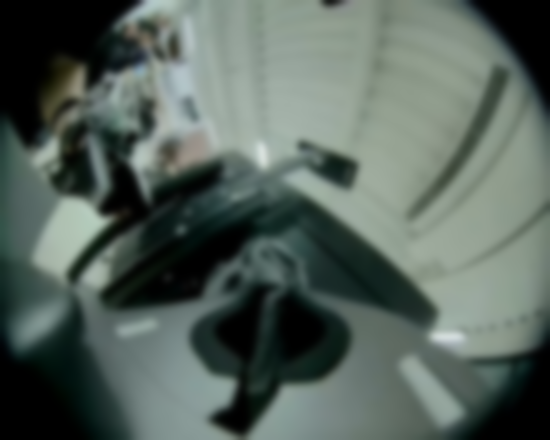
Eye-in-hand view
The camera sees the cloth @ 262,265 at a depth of 9.4 cm.
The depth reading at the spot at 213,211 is 18.1 cm.
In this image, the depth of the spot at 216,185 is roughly 31.3 cm.
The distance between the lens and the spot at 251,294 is 8.5 cm.
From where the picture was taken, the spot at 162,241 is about 15.2 cm away.
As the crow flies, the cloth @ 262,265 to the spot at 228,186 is 25.9 cm.
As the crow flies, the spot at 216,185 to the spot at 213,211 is 16.5 cm.
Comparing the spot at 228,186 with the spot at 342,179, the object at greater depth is the spot at 342,179.
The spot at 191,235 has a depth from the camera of 16.0 cm.
